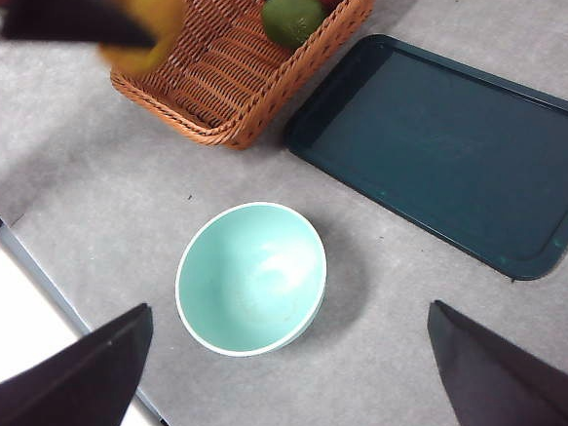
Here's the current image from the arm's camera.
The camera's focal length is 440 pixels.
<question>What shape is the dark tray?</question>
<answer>Rectangular with rounded corners</answer>
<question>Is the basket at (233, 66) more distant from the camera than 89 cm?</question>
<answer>no</answer>
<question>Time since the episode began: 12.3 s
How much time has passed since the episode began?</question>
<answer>12.3 s</answer>
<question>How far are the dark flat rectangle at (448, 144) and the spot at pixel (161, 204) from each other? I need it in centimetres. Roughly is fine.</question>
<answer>29 cm</answer>
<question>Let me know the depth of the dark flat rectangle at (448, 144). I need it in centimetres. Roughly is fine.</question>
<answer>39 cm</answer>
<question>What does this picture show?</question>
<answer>A wrist camera view of a grey tabletop with a pale green bowl, a dark tray and a brown woven basket, with dark gripper parts at the edges and a blurry yellow object at the upper left.</answer>
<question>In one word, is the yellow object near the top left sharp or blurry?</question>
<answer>Blurry</answer>
